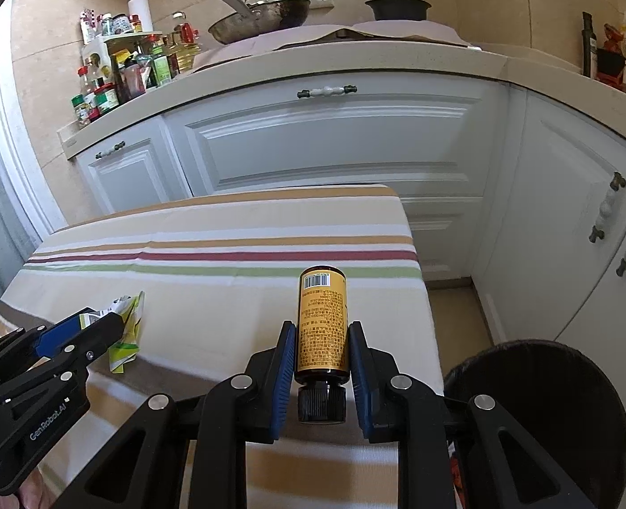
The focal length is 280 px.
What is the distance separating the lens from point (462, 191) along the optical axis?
62.6 centimetres

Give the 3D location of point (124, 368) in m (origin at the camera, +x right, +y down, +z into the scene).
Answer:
(-0.151, 0.089, 0.167)

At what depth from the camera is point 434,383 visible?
135mm

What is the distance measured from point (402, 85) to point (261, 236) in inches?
17.83

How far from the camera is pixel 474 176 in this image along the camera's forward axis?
1.934 feet

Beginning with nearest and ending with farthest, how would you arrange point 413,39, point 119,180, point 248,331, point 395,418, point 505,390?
point 395,418 → point 248,331 → point 505,390 → point 413,39 → point 119,180

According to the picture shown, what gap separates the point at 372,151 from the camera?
0.584 meters

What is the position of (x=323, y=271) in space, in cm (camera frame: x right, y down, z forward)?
(0.5, 0.8, 13.1)

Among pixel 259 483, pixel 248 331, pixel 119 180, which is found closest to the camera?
pixel 259 483

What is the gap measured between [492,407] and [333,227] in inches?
8.63

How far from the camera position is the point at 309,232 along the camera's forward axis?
0.861ft

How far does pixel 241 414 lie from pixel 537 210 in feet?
2.029

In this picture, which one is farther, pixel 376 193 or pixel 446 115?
pixel 446 115

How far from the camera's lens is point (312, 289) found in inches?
4.94

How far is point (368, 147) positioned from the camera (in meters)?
0.580

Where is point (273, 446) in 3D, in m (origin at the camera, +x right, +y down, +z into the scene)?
(-0.023, 0.104, 0.122)

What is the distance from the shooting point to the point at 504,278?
23.37 inches

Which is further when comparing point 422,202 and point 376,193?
point 422,202

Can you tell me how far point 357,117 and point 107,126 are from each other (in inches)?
25.54

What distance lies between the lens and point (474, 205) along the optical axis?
25.48 inches

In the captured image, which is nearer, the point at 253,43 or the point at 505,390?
the point at 505,390

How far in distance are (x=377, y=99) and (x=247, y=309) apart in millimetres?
507

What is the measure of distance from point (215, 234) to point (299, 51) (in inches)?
16.09
